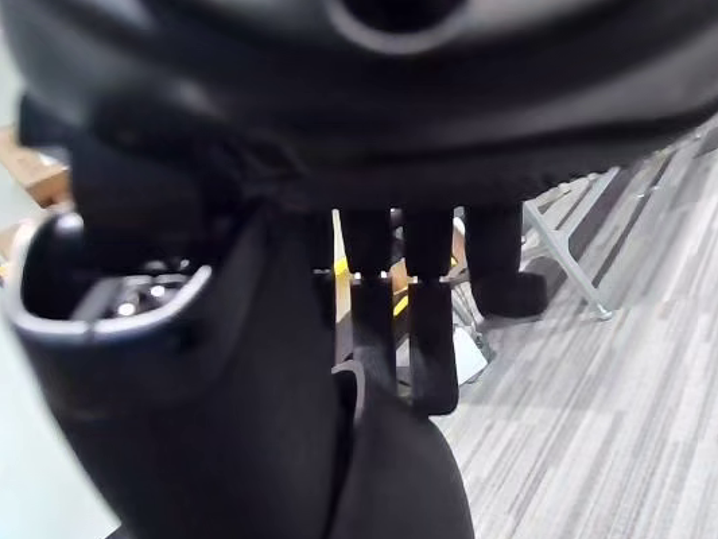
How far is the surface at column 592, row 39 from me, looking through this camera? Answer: The surface at column 592, row 39 lies at roughly 0.046 m from the camera.
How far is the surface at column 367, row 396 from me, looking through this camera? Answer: The surface at column 367, row 396 lies at roughly 0.089 m from the camera.
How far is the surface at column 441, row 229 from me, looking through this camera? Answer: The surface at column 441, row 229 lies at roughly 0.117 m from the camera.
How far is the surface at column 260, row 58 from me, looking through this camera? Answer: The surface at column 260, row 58 lies at roughly 0.046 m from the camera.
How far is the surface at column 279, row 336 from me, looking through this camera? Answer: The surface at column 279, row 336 lies at roughly 0.060 m from the camera.
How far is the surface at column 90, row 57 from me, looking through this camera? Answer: The surface at column 90, row 57 lies at roughly 0.046 m from the camera.
